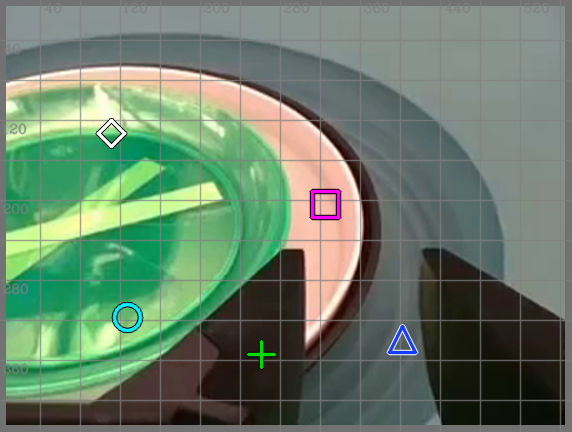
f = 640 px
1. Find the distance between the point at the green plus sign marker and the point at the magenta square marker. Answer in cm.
17.5 cm
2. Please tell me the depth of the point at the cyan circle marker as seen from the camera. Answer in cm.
20.4 cm
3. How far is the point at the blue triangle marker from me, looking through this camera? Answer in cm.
20.1 cm
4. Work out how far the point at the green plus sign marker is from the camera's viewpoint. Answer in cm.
6.9 cm
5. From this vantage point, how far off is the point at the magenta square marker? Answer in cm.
24.3 cm
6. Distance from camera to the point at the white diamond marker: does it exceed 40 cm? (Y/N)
N
